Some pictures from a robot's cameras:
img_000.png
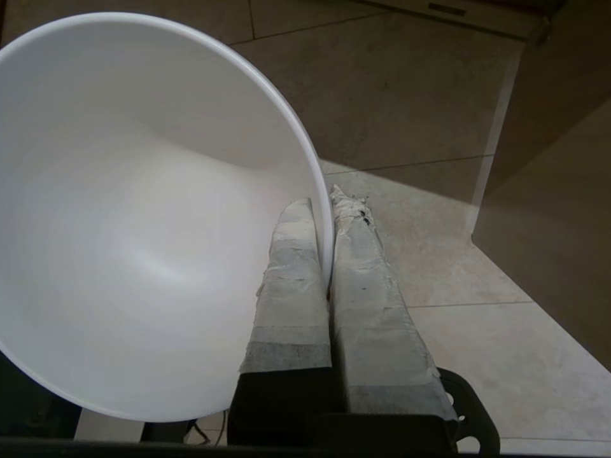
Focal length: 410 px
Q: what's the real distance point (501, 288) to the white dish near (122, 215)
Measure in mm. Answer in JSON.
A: {"result_mm": 957}
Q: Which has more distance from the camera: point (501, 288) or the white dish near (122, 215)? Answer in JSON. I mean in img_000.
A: {"result": "point (501, 288)"}
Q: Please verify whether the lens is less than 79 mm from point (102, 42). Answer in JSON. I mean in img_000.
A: {"result": false}
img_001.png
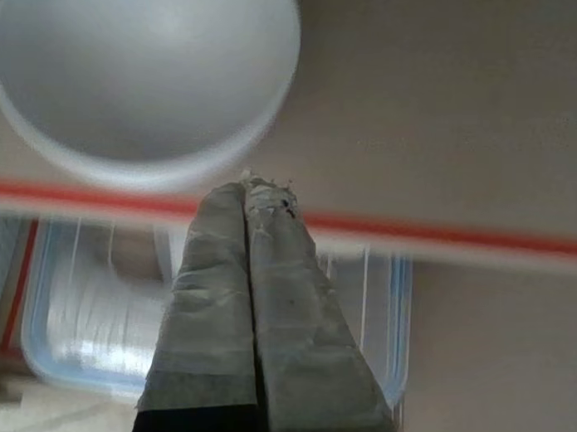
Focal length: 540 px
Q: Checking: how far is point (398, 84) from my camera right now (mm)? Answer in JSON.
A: {"result_mm": 279}
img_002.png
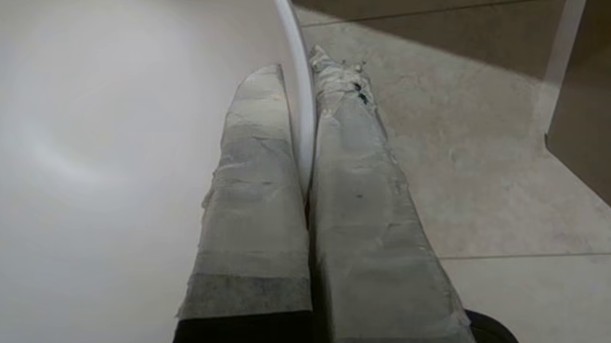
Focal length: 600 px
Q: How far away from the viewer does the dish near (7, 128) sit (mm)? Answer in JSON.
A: {"result_mm": 162}
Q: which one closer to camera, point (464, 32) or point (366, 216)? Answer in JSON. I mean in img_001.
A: {"result": "point (366, 216)"}
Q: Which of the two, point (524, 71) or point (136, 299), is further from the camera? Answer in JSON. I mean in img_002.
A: {"result": "point (524, 71)"}
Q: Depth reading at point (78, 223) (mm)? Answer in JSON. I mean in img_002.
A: {"result_mm": 164}
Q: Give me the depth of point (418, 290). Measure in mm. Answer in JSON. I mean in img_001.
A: {"result_mm": 485}
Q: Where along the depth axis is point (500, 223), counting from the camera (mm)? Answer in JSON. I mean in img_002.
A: {"result_mm": 843}
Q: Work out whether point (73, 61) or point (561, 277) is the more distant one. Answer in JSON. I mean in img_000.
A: {"result": "point (561, 277)"}
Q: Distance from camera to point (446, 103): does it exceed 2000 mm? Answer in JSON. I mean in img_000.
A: {"result": false}
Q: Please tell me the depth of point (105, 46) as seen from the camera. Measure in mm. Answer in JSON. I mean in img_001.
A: {"result_mm": 238}
